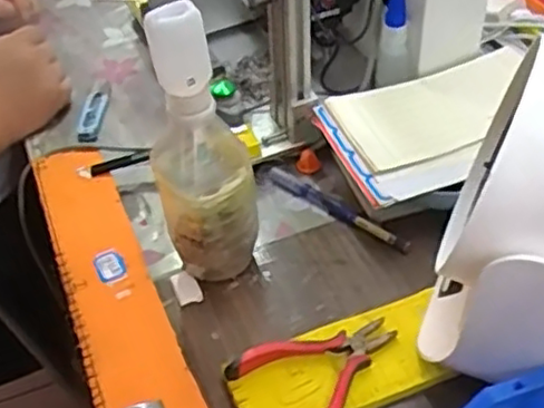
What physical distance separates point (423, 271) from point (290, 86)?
193 mm

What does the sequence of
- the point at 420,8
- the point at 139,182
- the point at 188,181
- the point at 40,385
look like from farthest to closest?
the point at 40,385, the point at 139,182, the point at 420,8, the point at 188,181

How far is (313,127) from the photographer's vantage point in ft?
2.105

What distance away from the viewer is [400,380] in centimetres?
48.4

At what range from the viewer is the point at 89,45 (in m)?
0.880

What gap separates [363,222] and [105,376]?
23.9 centimetres

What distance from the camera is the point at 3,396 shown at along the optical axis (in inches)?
52.11

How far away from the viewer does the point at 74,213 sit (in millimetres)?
623

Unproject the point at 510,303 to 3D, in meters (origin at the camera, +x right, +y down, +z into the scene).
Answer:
(0.126, 0.053, 0.388)

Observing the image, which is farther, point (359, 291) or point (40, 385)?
point (40, 385)

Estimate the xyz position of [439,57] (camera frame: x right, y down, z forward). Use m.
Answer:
(0.148, -0.130, 0.658)

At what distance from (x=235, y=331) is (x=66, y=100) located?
354mm

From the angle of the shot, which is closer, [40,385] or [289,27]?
[289,27]

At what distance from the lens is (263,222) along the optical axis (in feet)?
2.047

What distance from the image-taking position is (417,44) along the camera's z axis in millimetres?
639

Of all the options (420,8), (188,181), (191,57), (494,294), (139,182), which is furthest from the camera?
(139,182)

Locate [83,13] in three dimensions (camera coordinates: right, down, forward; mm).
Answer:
(-246, -247, 947)

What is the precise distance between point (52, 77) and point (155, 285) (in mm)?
293

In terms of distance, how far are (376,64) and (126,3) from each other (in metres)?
0.347

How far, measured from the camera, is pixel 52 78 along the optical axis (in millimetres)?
747

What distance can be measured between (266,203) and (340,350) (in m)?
0.189

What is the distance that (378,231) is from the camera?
590mm

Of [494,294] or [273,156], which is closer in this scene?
[494,294]
